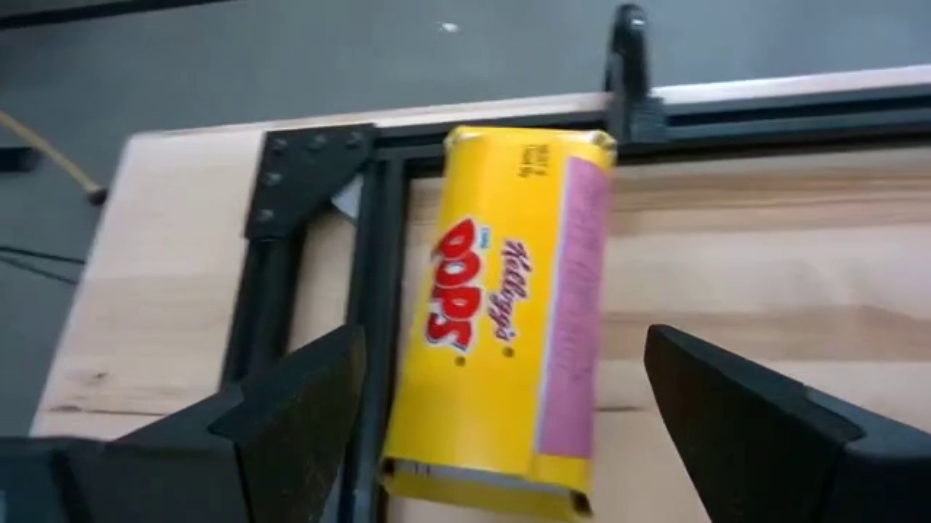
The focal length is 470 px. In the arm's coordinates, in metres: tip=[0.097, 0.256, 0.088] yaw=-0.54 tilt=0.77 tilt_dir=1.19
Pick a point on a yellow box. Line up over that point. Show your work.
Yellow box: at (492, 414)
Spot straight below the gripper: (512, 347)
Error right in the picture ≈ -0.001 m
Error up in the picture ≈ -0.018 m
Picture right, in the arm's axes = (cos(yaw), sin(yaw)) = (cos(-0.54), sin(-0.54)) = (0.858, -0.514)
Picture up, in the arm's axes = (-sin(yaw), cos(yaw)) = (0.514, 0.858)
Move = error right * picture right + error up * picture up = -0.001 * (0.858, -0.514) + (-0.018) * (0.514, 0.858) = (-0.010, -0.015) m
Target = tip + move = (0.097, 0.256) + (-0.010, -0.015) = (0.087, 0.241) m
Distance to move = sqrt((-0.010)^2 + (-0.015)^2) = 0.018 m
Lined up already (within 0.02 m)? 0.018 < 0.02, so yes
